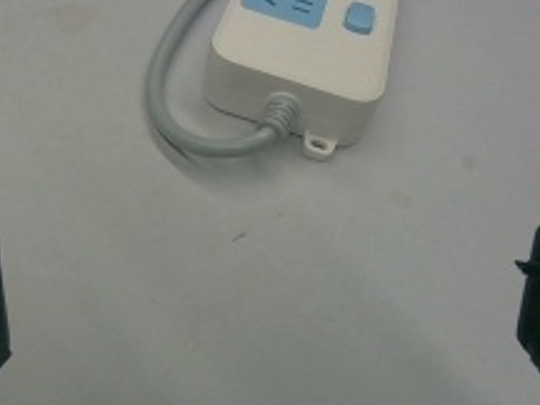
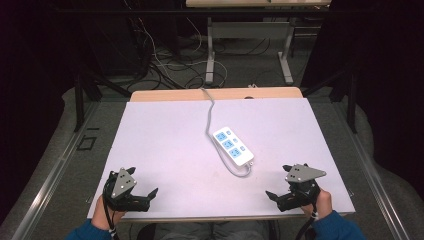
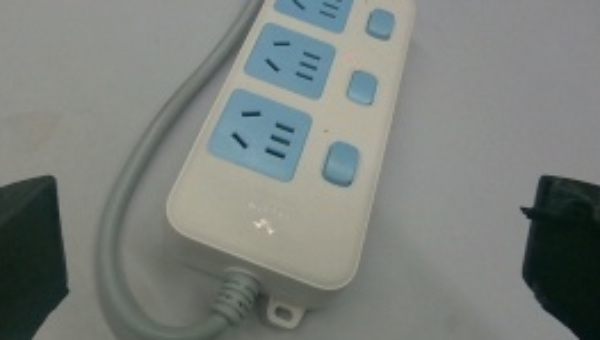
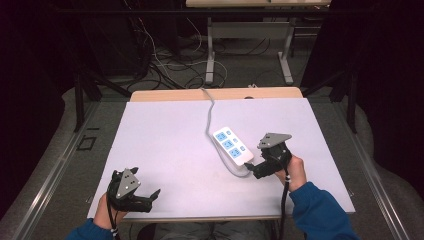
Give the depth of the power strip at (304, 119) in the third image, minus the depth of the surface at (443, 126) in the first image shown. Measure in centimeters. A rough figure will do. -6 centimeters
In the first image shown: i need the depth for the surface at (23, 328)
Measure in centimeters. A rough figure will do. ~16 centimeters
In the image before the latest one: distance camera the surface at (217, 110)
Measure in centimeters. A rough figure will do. ~19 centimeters
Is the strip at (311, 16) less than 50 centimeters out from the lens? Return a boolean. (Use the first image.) True
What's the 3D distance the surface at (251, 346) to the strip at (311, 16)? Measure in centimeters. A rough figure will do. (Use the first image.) ~14 centimeters
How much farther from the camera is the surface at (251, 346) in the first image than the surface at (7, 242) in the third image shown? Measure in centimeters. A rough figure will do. 10 centimeters
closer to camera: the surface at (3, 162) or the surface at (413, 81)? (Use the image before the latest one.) The surface at (3, 162)
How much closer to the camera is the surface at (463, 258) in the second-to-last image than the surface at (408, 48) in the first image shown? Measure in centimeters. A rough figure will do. 6 centimeters
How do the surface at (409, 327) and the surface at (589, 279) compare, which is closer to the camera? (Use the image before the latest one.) The surface at (589, 279)
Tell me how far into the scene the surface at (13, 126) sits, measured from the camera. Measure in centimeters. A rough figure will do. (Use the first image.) ~20 centimeters
